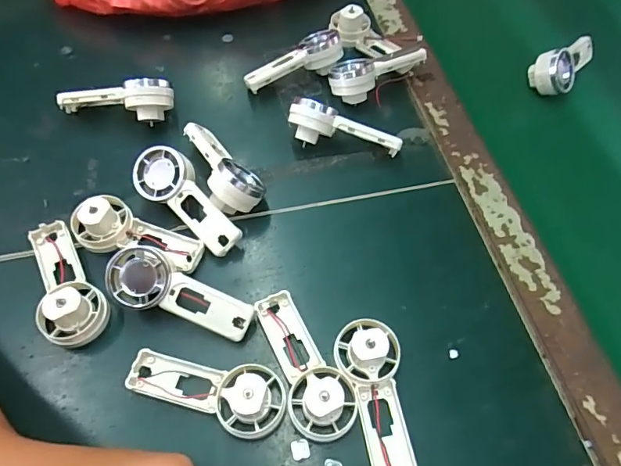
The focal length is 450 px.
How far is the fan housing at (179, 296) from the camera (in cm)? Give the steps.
Edges: (105, 267), (254, 314)
Actual size ≈ 9.9 cm
Size in pixels = √((254 − 105)² + (314 − 267)²) = 156 px
Distance = focal length × actual size ÷ size in pixels = 450 × 9.9 ÷ 156 = 28.6 cm
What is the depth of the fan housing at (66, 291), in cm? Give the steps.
Edges: (29, 231), (89, 343)
Actual size ≈ 8.2 cm
Size in pixels = √((89 − 29)² + (343 − 231)²) = 127 px
Distance = focal length × actual size ÷ size in pixels = 450 × 8.2 ÷ 127 = 29.1 cm
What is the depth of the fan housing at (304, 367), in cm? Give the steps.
Edges: (284, 290), (334, 441)
Actual size ≈ 9.6 cm
Size in pixels = √((334 − 284)² + (441 − 290)²) = 159 px
Distance = focal length × actual size ÷ size in pixels = 450 × 9.6 ÷ 159 = 27.2 cm
